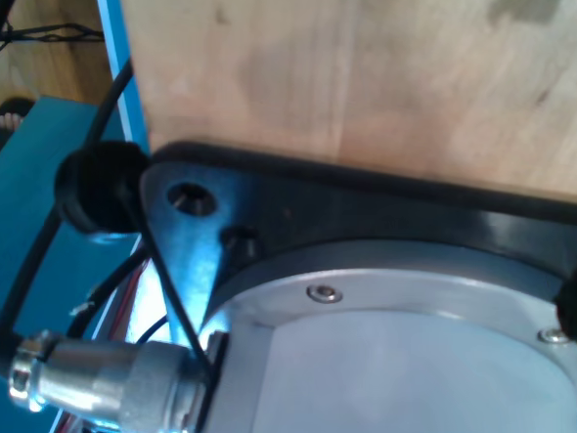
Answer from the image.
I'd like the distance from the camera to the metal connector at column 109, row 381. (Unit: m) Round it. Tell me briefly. 0.15m from the camera.
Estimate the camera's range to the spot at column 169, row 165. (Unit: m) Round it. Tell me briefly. Roughly 0.14m.
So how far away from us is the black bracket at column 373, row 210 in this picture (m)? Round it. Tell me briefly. Close to 0.13m.
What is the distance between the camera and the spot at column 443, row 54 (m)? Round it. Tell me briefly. Around 0.11m.
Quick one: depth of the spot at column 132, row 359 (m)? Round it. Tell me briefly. The spot at column 132, row 359 sits about 0.16m away.
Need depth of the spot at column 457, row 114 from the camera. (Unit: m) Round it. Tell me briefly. Somewhere near 0.12m.
